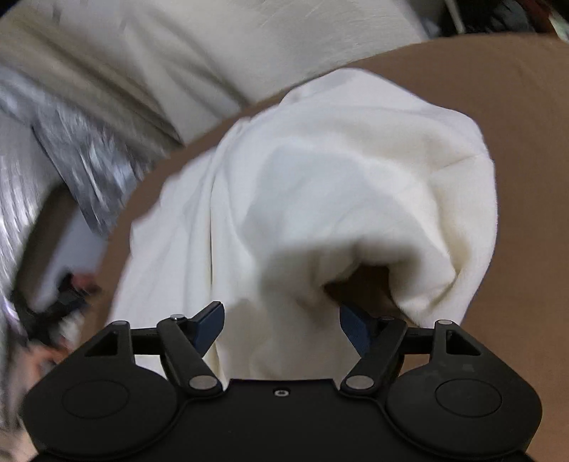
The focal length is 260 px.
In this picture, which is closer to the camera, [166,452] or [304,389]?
[166,452]

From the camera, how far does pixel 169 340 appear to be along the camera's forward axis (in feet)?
0.258

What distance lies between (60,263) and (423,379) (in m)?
1.401

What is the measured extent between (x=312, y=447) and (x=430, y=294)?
0.124m

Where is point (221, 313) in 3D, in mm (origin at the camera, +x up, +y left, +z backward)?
(-33, 28, -127)

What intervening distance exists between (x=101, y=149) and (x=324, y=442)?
1.417 meters

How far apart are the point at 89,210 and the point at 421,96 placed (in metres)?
1.376

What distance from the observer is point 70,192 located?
98.8 centimetres

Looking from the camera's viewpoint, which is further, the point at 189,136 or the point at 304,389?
the point at 189,136

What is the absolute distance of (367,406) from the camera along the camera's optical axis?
0.161ft

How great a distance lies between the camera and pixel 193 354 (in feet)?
0.232

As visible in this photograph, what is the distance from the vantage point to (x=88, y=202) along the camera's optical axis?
105.4 cm

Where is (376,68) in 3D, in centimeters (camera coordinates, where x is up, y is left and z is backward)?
(23.4, -12.7, -27.9)

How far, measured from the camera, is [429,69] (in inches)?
8.53

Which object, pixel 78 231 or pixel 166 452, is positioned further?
pixel 78 231

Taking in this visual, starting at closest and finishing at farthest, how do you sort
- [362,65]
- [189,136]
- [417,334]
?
[417,334] → [362,65] → [189,136]

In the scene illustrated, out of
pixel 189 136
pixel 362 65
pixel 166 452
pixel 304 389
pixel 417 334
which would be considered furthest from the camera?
pixel 189 136

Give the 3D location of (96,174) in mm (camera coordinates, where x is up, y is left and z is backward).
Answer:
(348, 878, -1040)

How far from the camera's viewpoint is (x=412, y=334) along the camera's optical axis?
84mm

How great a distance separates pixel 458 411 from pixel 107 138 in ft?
4.764

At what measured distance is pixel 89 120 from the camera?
3.109 feet

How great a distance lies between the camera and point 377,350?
0.236 feet

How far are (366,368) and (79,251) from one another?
140.5cm
